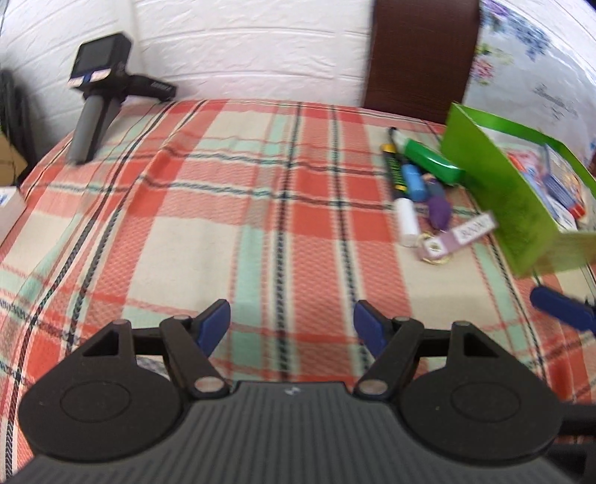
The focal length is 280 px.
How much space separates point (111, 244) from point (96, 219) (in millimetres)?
44

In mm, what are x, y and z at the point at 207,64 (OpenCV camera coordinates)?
(-131, -275, 359)

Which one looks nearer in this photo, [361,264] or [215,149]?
[361,264]

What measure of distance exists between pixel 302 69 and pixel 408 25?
17.9 cm

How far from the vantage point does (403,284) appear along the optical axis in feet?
0.610

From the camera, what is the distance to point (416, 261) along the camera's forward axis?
199 mm

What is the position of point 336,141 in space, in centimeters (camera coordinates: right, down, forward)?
(5.2, -11.4, 30.5)

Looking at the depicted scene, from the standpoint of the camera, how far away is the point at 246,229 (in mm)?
210

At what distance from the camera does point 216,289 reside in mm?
176

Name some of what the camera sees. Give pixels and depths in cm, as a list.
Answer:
- clutter (421,194): 22.8 cm
- green box (499,194): 20.8 cm
- bed (223,208): 22.2 cm

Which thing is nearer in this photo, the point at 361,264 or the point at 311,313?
the point at 311,313

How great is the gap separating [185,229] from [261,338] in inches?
4.12

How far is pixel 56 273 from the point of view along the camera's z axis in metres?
0.172

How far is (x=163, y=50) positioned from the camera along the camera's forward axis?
0.331 m

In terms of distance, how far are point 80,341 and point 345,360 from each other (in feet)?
0.573

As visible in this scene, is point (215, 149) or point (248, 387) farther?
point (215, 149)

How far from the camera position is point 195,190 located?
23.5 centimetres

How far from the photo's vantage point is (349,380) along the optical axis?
143 millimetres
